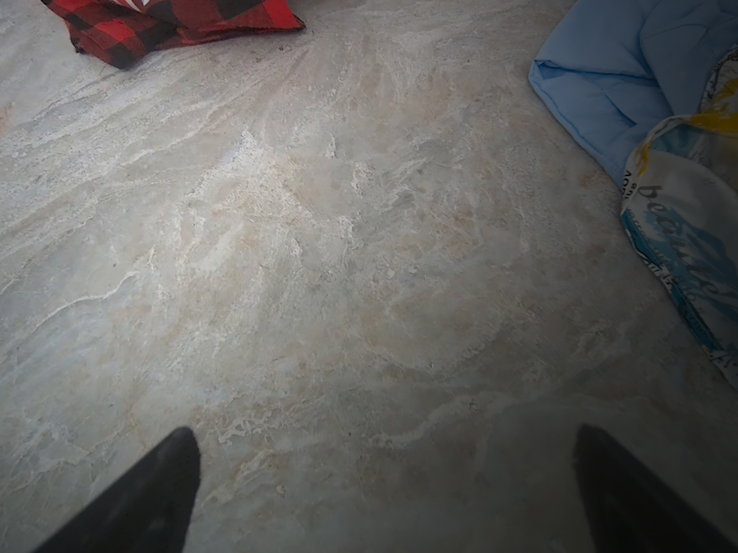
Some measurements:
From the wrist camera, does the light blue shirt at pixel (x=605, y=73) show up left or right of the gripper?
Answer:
Right.
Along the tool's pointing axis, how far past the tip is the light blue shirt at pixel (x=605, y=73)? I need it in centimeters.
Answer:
~32.3 centimeters.
